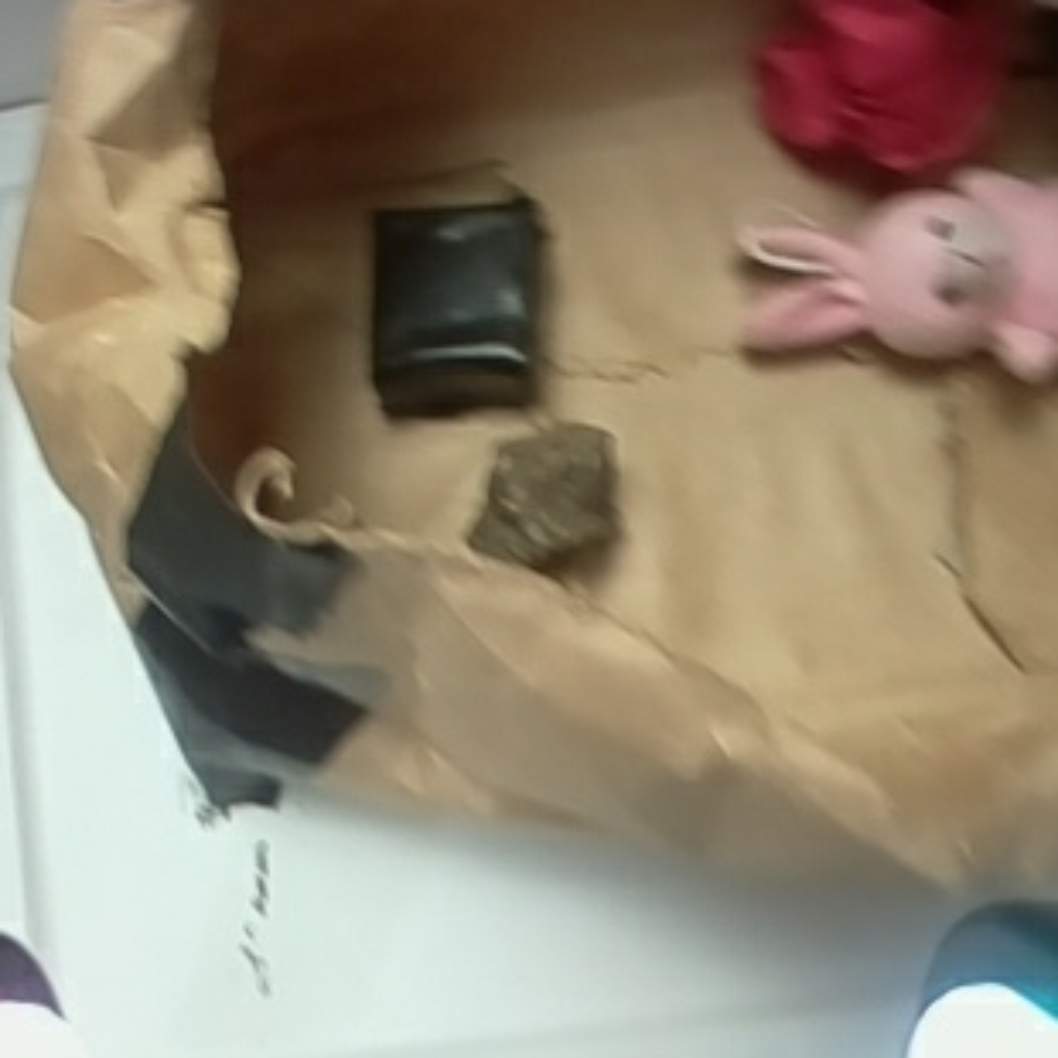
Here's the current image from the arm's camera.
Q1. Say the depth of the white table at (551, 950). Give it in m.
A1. 0.268

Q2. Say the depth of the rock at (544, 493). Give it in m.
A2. 0.256

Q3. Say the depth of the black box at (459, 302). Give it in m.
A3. 0.271

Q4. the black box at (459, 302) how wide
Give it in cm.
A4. 4.2

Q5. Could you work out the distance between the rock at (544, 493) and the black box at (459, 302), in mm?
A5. 53

